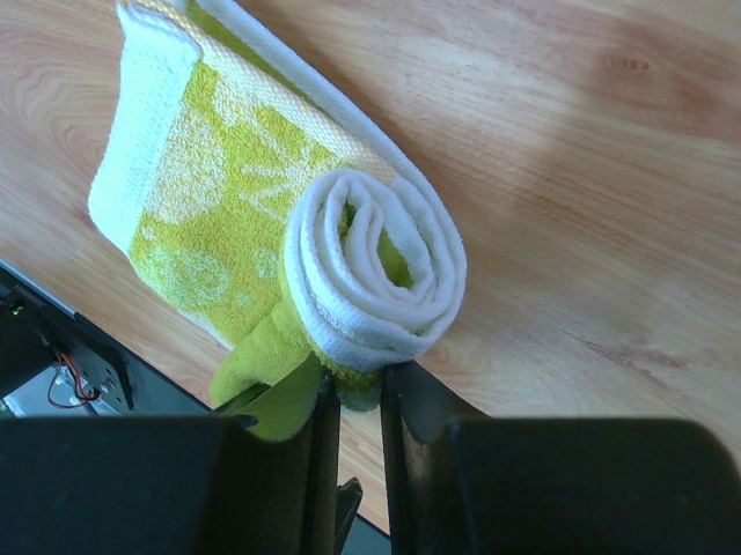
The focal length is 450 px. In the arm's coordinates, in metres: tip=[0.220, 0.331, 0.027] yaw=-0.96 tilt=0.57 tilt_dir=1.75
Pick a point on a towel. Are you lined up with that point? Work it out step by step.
Towel: at (256, 199)
Going straight down, the gripper lands at: (382, 312)
Offset right in the image: about -0.036 m
Offset up in the image: about 0.043 m
Image right, in the arm's axes = (cos(yaw), sin(yaw)) = (cos(-0.96), sin(-0.96)) = (0.574, -0.819)
Image up, in the arm's axes = (-sin(yaw), cos(yaw)) = (0.819, 0.574)
Move = offset right * image right + offset up * image up = -0.036 * (0.574, -0.819) + 0.043 * (0.819, 0.574) = (0.015, 0.054) m
New position = tip + move = (0.220, 0.331) + (0.015, 0.054) = (0.235, 0.385) m
Distance to move = sqrt(0.015^2 + 0.054^2) = 0.056 m
Lined up (within 0.02 m)? 0.056 >= 0.02, so no
